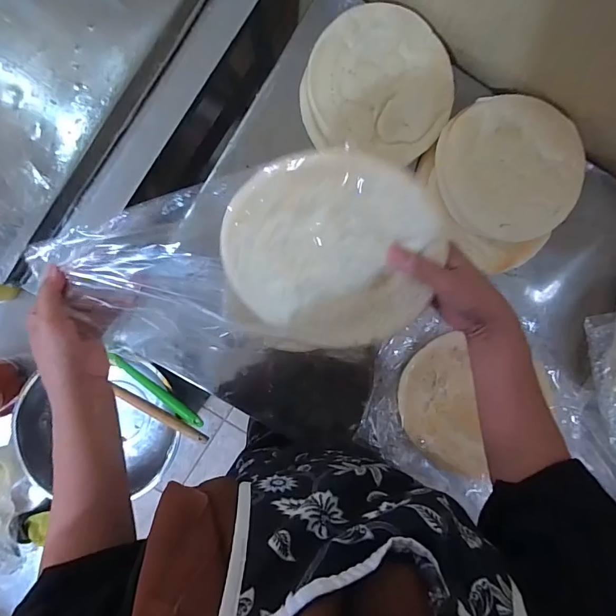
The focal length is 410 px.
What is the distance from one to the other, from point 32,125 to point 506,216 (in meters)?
0.624

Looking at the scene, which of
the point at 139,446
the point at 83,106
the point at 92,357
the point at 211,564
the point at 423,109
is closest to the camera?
the point at 211,564

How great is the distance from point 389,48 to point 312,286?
37.7 cm

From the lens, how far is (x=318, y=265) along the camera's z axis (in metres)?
0.384

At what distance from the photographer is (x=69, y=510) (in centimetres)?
33.9

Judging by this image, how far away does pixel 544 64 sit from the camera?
0.514 meters

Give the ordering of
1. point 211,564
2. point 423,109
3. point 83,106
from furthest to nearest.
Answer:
1. point 423,109
2. point 83,106
3. point 211,564

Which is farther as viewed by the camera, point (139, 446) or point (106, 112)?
point (139, 446)

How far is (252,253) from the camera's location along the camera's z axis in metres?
0.383

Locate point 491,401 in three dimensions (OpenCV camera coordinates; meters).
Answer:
(0.172, 0.088, 0.382)

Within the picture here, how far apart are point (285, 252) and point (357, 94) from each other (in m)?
0.314

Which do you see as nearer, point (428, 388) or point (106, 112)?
point (106, 112)

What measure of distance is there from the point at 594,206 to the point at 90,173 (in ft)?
2.306

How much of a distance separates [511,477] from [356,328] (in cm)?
19.6

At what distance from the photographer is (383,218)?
13.62 inches

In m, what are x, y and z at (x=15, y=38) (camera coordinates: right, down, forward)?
(-0.360, -0.332, 0.500)

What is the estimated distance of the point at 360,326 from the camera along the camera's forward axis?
1.345 ft

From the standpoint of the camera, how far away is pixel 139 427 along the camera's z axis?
0.756 metres

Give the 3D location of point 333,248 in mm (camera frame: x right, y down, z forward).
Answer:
(23, -54, 372)

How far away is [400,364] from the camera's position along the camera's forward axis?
61.7 centimetres

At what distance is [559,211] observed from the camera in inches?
22.21

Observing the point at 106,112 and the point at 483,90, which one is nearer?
the point at 106,112

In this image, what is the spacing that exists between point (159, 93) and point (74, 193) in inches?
6.76
